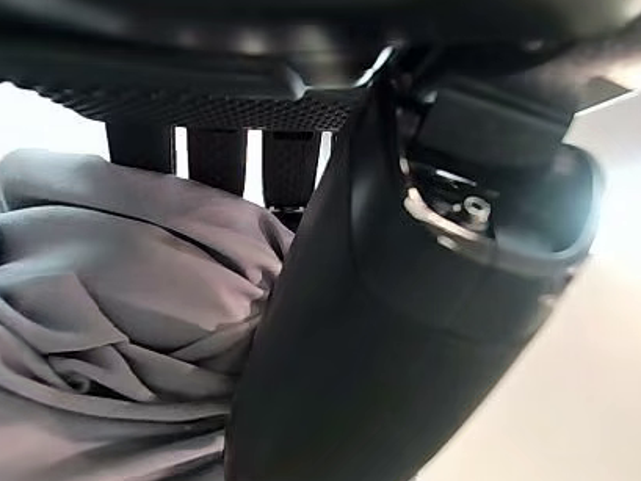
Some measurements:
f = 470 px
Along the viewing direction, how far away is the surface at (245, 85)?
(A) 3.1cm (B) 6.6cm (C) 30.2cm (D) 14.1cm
B
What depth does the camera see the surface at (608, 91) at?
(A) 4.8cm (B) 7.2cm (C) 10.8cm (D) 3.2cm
B
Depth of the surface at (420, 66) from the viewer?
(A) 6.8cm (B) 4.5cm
A
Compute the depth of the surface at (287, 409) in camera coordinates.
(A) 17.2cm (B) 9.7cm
B
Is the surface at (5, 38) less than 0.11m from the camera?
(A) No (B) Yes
B
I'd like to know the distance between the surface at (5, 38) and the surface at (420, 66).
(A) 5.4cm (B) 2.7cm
A
